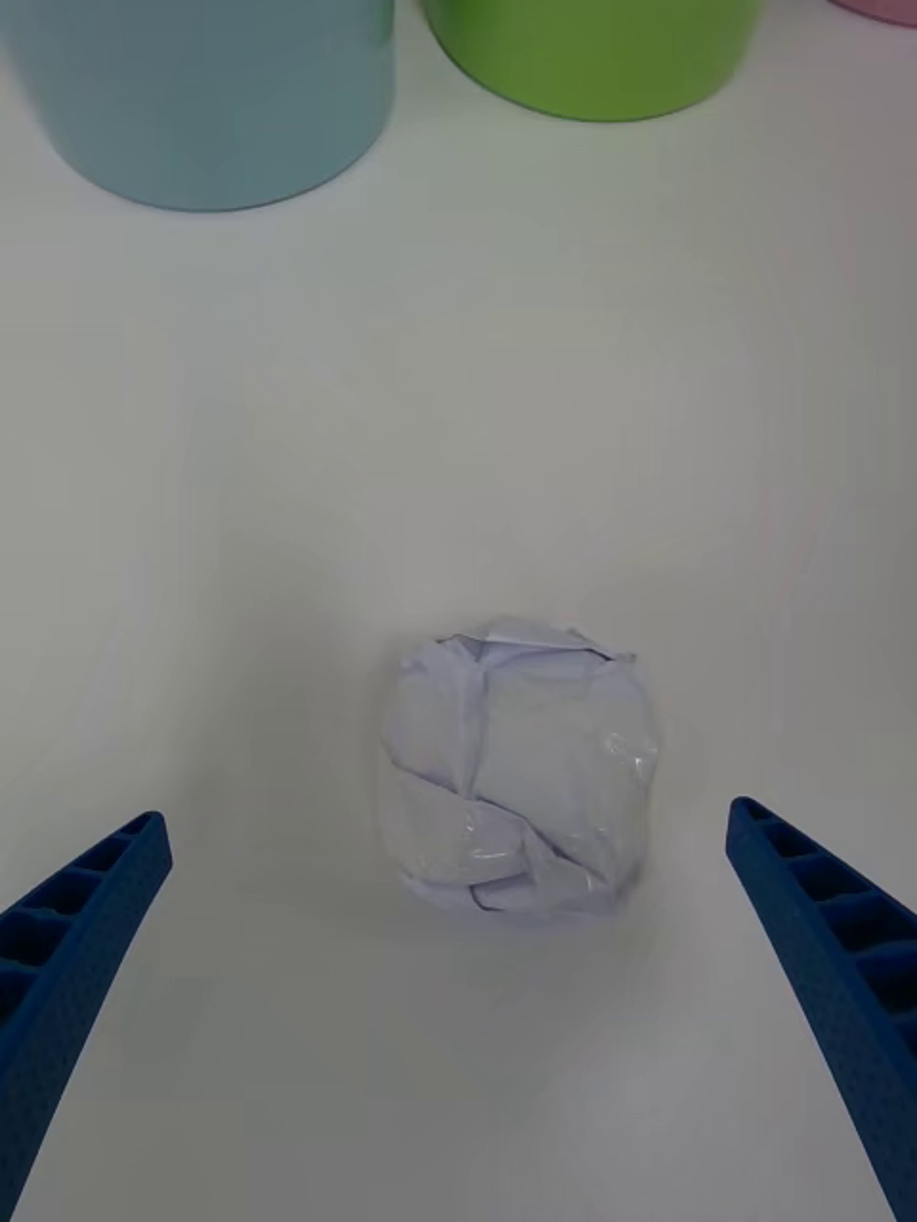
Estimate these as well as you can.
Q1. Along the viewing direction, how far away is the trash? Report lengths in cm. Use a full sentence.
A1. The estimated depth of the trash from the camera is 16.6 cm.

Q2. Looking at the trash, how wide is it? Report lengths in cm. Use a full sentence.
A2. A grasp on the trash requires a jaw opening of about 6.5 cm.

